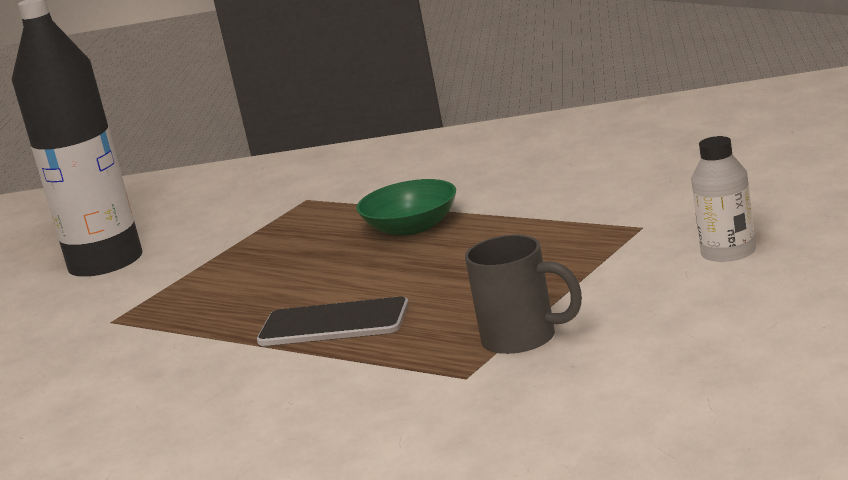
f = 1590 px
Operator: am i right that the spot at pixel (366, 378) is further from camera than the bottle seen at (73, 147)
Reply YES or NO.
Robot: NO
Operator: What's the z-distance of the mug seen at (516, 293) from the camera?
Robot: That's 1.40m.
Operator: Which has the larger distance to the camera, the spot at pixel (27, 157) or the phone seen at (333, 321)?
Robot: Farther: the spot at pixel (27, 157)
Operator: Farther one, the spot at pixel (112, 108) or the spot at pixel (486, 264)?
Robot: That would be the spot at pixel (112, 108).
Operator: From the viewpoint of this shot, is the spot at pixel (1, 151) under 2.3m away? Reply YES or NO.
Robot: NO
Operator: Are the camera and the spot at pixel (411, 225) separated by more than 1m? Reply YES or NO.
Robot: YES
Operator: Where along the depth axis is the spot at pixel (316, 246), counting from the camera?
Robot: About 1.75m.
